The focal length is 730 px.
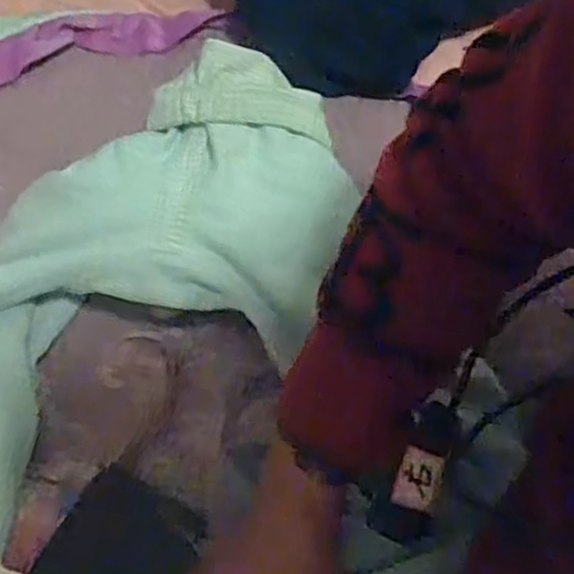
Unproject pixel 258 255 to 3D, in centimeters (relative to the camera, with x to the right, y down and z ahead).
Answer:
(-1.7, -2.3, 48.7)

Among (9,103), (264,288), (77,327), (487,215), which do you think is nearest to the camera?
(487,215)

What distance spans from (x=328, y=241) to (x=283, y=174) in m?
0.060

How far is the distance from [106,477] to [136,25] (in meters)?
0.402

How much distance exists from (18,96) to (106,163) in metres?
0.205

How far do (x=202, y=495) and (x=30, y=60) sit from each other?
41.7cm

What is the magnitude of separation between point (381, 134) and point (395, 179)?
303 mm

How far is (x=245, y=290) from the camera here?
0.485 metres

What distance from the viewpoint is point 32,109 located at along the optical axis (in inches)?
25.95

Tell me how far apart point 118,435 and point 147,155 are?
0.604ft

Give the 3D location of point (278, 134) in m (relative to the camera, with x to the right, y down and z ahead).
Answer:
(-0.006, -0.110, 0.514)

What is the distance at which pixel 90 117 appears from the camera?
664mm

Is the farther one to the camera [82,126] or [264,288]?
[82,126]

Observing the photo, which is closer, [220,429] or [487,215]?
[487,215]

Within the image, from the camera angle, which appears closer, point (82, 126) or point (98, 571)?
point (98, 571)

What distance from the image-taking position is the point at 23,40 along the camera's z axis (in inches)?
26.42

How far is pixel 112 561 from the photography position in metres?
0.494

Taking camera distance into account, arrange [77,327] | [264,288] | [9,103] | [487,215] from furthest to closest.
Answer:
[9,103]
[77,327]
[264,288]
[487,215]

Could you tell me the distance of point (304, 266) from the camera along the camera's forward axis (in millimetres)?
483

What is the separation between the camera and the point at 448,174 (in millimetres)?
324

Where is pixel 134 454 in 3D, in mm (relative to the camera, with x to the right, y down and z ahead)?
(-95, 102, 517)

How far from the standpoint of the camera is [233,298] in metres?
0.487

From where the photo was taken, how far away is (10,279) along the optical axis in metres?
0.505
